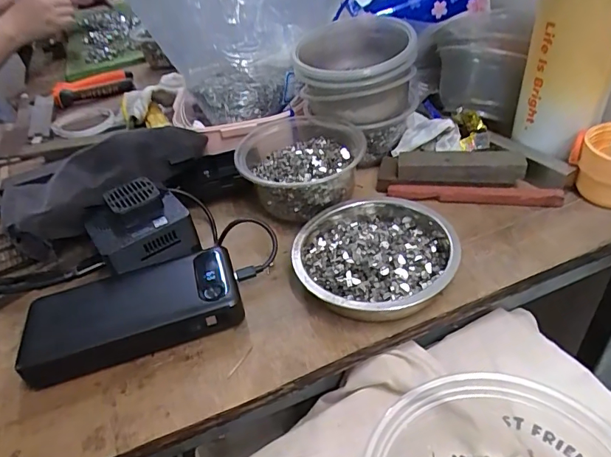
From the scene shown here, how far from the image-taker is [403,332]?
0.326 m

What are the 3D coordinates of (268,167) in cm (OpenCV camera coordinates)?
(-3.3, -5.4, 41.5)

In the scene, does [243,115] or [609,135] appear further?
[243,115]

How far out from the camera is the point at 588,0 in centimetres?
33.9

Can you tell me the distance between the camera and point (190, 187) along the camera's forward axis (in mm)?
475

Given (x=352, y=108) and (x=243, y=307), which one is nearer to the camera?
(x=243, y=307)

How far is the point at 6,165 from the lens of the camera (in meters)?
0.568

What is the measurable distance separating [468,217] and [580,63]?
14.9 cm

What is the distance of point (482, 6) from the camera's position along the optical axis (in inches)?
19.26

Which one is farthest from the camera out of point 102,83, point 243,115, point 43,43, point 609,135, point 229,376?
point 43,43

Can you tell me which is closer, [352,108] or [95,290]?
[95,290]

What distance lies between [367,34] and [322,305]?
0.300 metres

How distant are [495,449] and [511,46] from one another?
0.360m

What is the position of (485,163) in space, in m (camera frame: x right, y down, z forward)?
(0.162, -0.059, 0.419)

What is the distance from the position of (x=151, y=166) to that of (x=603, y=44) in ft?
1.309

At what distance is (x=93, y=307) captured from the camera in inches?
13.75

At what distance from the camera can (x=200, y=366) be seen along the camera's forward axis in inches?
12.75

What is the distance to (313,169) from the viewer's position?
403 millimetres

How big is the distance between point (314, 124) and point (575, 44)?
0.229 metres

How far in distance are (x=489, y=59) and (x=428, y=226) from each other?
19.1cm

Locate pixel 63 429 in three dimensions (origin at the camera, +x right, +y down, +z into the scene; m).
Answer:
(-0.156, 0.130, 0.301)

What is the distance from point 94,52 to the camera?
98.7 centimetres

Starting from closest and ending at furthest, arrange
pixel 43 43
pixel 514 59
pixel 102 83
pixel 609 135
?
1. pixel 609 135
2. pixel 514 59
3. pixel 102 83
4. pixel 43 43
